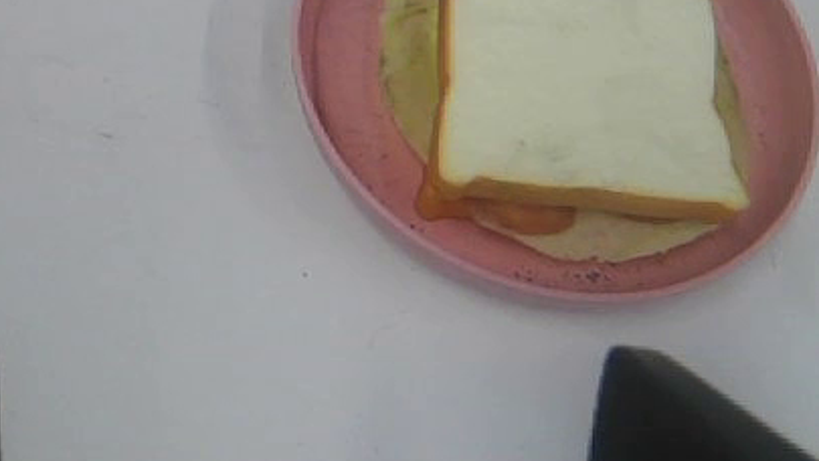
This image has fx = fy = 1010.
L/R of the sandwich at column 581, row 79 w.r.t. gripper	right
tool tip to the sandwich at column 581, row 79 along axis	25.6 cm
